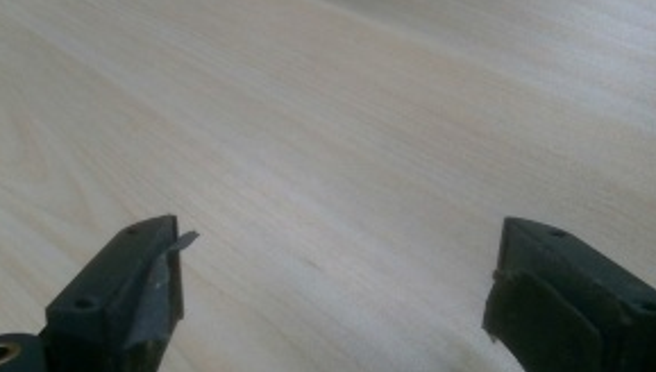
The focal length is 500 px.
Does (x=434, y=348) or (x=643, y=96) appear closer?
(x=434, y=348)

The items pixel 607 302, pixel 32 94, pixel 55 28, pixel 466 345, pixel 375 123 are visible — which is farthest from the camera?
pixel 55 28

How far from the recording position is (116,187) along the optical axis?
0.168 metres

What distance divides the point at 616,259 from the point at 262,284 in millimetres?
97

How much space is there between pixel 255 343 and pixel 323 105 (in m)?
0.088

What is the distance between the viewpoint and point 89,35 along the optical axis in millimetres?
218

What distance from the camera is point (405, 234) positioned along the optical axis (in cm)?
14.7

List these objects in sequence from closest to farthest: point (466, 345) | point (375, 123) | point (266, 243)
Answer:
1. point (466, 345)
2. point (266, 243)
3. point (375, 123)

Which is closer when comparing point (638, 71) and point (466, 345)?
point (466, 345)

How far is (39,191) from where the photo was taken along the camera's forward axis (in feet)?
0.559

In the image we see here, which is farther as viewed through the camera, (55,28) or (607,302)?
(55,28)

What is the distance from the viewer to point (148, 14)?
221 mm

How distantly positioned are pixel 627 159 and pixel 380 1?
11.0cm

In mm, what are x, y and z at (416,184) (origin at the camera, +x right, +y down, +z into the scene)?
(27, 0, 156)

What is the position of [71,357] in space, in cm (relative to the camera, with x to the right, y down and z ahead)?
(-3.4, 2.3, 6.1)

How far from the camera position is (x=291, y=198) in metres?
0.158

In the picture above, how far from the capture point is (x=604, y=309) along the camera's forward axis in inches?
2.79

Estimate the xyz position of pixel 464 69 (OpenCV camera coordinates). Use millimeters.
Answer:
(48, -41, 182)

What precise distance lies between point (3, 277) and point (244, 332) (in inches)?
3.35

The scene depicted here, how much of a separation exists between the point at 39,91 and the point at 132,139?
57mm

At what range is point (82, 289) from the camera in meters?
0.066

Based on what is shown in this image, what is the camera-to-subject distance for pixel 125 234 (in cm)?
8.5

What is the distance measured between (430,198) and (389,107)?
0.129ft
